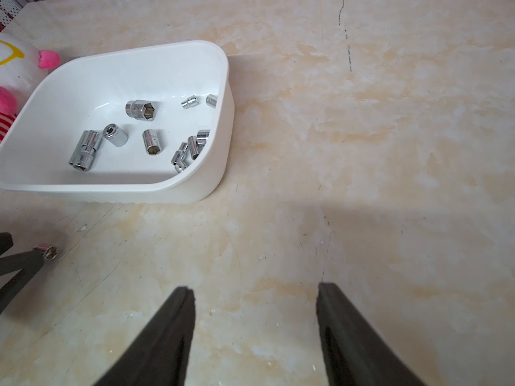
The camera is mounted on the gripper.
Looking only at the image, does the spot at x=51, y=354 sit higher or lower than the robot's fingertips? In the image, the spot at x=51, y=354 appears lower than the robot's fingertips.
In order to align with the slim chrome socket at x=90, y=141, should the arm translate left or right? It's left for the slim chrome socket at x=90, y=141.
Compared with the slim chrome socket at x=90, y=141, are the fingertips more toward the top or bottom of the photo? The fingertips are closer to the bottom edge than the slim chrome socket at x=90, y=141.
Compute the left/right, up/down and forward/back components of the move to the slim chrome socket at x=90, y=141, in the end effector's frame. Move the gripper 8.3 inches left, 1.0 inches down and 8.9 inches forward.
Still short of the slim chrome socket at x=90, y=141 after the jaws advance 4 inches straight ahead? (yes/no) Yes.
